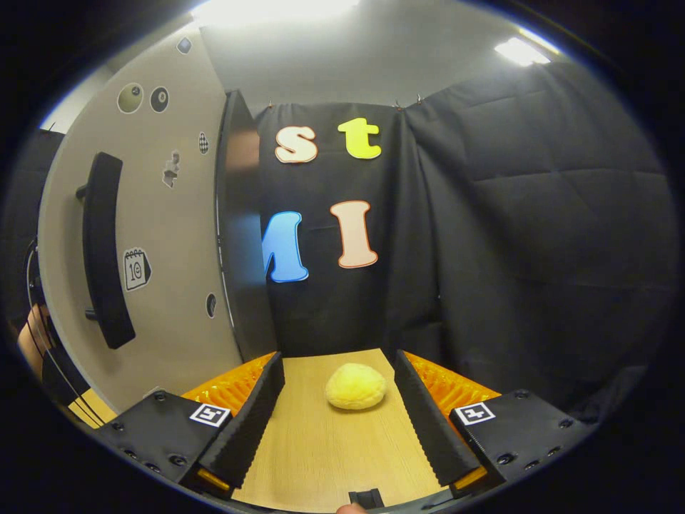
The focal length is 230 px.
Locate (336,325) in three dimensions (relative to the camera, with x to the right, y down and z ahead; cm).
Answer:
(-2.2, 29.4, 82.2)

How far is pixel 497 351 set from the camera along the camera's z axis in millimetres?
580

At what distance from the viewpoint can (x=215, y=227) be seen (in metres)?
0.347

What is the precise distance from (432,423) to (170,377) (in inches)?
9.62

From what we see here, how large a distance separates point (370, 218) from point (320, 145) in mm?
421

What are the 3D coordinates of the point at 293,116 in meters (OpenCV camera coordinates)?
(-0.227, -0.762, 0.858)

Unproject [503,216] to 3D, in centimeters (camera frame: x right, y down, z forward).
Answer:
(51.3, -14.9, 57.6)

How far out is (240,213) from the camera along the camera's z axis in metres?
0.466

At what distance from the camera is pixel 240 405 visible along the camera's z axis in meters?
0.074

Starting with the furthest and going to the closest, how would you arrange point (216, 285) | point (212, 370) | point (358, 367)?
1. point (358, 367)
2. point (216, 285)
3. point (212, 370)

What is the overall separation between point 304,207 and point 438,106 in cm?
78.9

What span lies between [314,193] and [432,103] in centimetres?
73.7

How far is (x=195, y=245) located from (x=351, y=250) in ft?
2.010

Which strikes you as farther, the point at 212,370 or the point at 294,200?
the point at 294,200

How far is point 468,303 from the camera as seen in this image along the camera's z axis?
0.704 meters

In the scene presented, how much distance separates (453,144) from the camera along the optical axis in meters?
0.695

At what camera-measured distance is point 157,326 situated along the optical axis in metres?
0.160

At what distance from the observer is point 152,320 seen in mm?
154

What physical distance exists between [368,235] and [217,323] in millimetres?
660

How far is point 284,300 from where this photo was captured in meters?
0.790

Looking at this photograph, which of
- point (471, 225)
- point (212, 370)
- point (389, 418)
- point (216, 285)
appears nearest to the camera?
point (212, 370)

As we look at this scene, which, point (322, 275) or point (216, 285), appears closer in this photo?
point (216, 285)

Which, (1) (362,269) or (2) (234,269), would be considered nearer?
(2) (234,269)
